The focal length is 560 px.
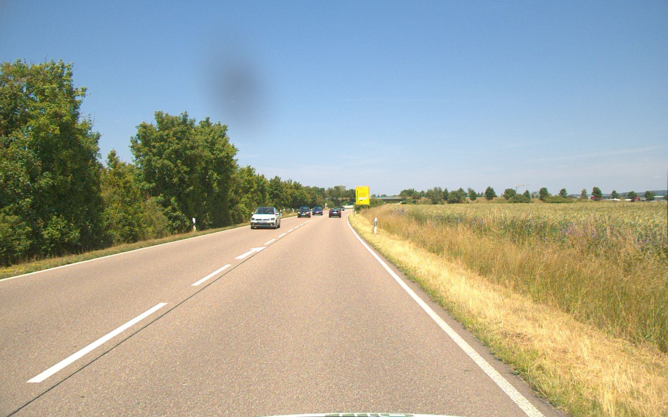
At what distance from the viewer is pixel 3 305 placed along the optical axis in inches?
335

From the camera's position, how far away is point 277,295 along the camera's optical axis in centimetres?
977

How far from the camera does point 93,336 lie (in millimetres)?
6522

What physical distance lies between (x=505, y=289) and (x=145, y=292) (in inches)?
281

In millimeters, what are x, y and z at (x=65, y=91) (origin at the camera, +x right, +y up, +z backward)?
(-9328, 3683, -19104)

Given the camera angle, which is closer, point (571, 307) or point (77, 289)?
point (571, 307)

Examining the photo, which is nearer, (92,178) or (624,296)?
(624,296)

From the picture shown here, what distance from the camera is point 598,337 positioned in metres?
7.25

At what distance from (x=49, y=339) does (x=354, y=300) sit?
4617 mm

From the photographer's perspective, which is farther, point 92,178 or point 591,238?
point 92,178

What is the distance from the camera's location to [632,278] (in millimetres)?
8324

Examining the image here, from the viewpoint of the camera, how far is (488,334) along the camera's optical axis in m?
6.70

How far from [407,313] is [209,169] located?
3116 centimetres

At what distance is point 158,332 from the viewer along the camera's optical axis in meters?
6.77

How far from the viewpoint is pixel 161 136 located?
103 feet

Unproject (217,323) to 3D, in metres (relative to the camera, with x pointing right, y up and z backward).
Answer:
(-1.60, -1.48, -7.40)

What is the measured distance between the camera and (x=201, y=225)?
36727mm

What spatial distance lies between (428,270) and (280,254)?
642 cm

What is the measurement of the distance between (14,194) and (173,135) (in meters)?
16.2

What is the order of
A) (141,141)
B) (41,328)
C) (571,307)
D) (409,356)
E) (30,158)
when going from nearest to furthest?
(409,356) → (41,328) → (571,307) → (30,158) → (141,141)

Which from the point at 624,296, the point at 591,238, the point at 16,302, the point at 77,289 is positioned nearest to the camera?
the point at 624,296

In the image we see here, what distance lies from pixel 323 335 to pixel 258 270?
6.90 m

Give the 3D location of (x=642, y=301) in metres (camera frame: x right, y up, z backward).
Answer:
(4.28, -1.29, -7.95)
